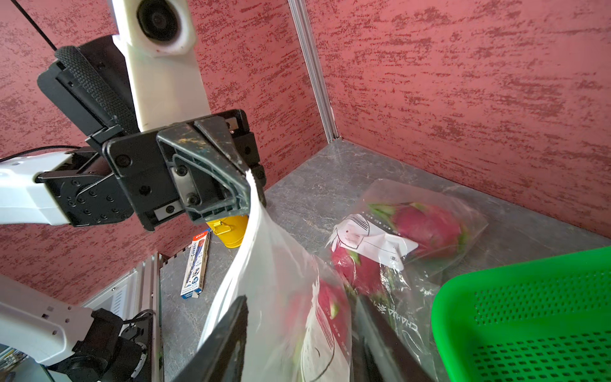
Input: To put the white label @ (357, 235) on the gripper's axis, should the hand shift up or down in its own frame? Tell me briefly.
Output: It's down in the gripper's frame.
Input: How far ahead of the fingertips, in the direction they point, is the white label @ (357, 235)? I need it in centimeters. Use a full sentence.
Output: The gripper's remaining advance to be level with the white label @ (357, 235) is 23.7 cm.
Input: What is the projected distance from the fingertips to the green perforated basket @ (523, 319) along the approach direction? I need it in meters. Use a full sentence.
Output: In the pointing direction, the distance still to close between the jaws and the green perforated basket @ (523, 319) is 0.119 m.
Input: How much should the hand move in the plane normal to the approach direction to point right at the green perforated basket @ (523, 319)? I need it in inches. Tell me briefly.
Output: It's 11.4 in to the right and 7.2 in down.
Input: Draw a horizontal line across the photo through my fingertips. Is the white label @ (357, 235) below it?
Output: No.
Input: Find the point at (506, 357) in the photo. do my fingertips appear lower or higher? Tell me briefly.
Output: In the photo, the fingertips appear higher than the point at (506, 357).
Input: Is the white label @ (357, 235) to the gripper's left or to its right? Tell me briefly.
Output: Measured against the claw, the white label @ (357, 235) lies right.
